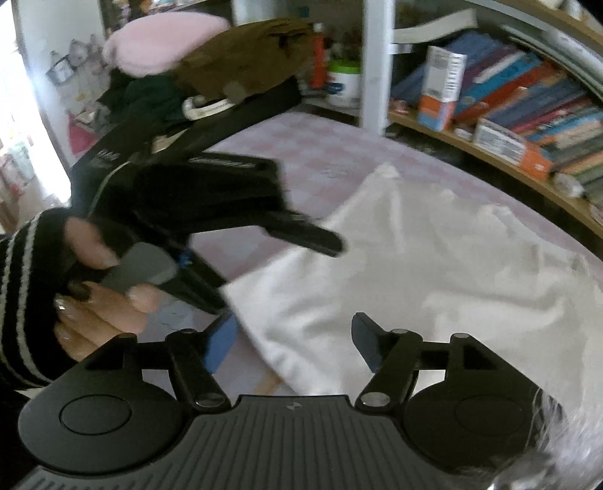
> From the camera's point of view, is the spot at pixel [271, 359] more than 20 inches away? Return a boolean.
false
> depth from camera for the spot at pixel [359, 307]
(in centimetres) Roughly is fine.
24 centimetres or so.
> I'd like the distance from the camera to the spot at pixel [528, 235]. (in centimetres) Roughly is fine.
27 centimetres.
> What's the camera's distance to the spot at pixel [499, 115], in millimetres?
351 millimetres or so.
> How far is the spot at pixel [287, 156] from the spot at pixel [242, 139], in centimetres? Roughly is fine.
Roughly 10 centimetres in a straight line.
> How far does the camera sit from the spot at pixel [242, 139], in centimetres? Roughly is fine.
It's 46 centimetres away.
